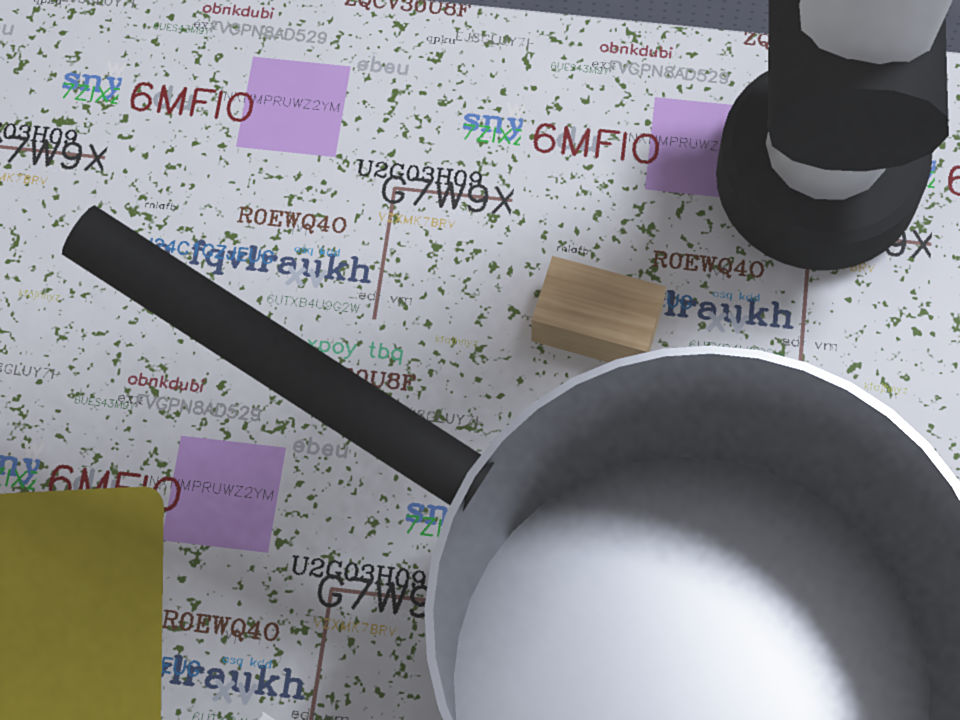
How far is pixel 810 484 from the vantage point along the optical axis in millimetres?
817

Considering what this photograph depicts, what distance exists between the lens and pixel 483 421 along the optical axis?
843 millimetres

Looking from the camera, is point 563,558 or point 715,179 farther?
point 715,179

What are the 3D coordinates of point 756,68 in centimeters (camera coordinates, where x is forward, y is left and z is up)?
(89.9, -12.3, 13.0)

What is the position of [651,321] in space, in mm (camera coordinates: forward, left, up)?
(831, -71, 16)

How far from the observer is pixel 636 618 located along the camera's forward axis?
80.7 centimetres

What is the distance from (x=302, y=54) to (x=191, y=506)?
0.215 m

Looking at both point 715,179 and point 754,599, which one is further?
point 715,179

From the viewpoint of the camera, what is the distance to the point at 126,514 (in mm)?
832

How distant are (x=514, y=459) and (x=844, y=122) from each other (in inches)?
6.91

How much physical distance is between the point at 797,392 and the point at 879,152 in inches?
4.00

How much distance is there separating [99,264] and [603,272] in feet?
0.729

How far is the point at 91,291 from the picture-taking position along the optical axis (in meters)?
0.869

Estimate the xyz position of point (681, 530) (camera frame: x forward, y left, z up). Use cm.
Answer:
(82.0, -8.2, -6.9)

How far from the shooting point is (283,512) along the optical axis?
0.831 metres

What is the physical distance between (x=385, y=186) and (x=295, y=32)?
0.290ft

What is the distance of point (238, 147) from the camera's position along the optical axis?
0.892 metres

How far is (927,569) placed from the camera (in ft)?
2.522

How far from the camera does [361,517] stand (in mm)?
829

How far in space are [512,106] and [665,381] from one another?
19.6 cm

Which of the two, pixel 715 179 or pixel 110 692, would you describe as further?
pixel 715 179
